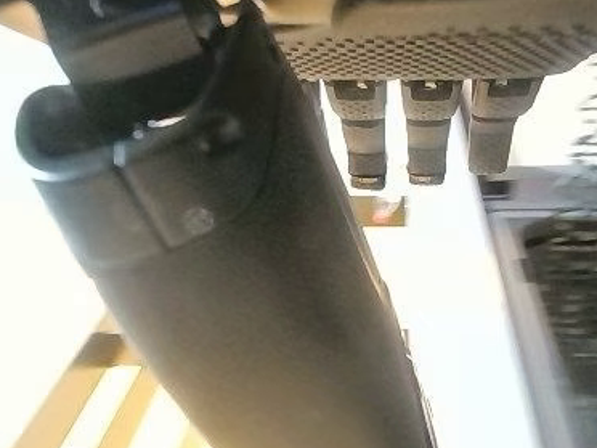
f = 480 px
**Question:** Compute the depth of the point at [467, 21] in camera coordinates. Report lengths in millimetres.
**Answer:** roughly 60 mm

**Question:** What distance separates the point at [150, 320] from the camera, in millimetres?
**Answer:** roughly 64 mm

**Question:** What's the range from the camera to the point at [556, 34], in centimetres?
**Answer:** roughly 6.3 cm

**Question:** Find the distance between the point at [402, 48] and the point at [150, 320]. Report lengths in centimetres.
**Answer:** roughly 5.2 cm

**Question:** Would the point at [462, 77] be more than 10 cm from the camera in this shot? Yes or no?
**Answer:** no

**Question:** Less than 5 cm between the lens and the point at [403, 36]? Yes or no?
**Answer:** no

